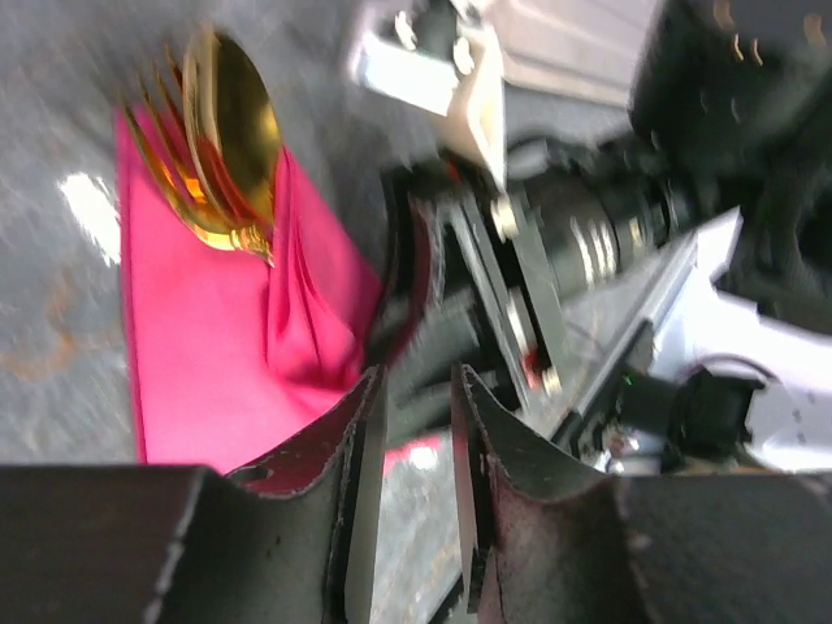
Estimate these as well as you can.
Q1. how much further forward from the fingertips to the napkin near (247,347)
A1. 1.4 inches

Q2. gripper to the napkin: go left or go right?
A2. Left

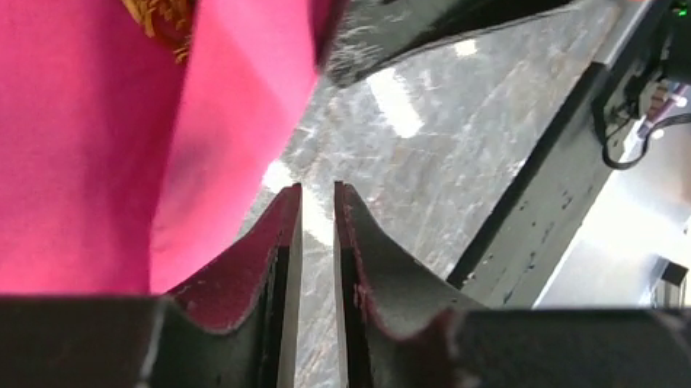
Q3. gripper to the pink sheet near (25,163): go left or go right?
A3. Left

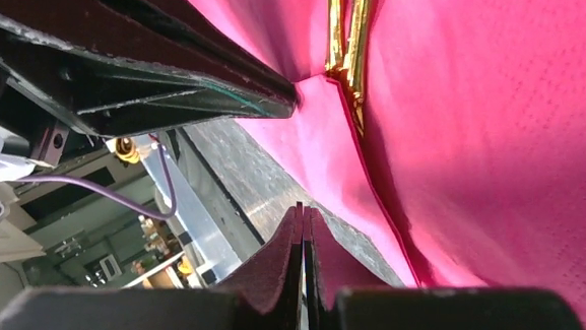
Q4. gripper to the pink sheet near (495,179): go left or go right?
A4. Right

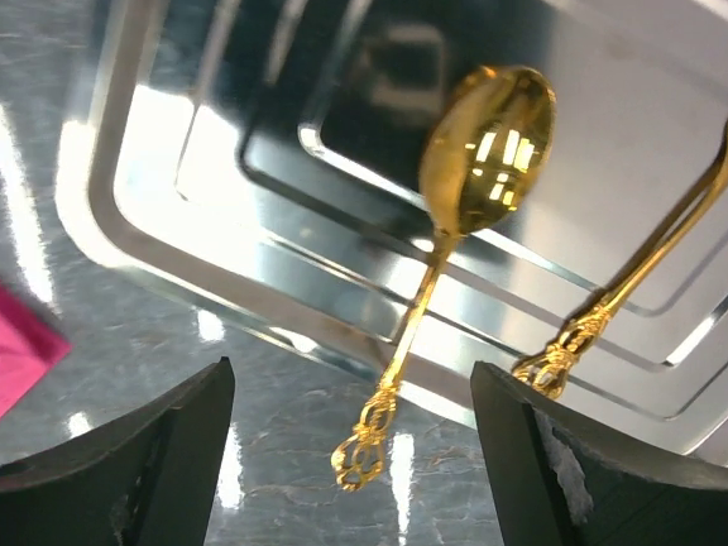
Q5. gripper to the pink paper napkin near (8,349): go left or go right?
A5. Left

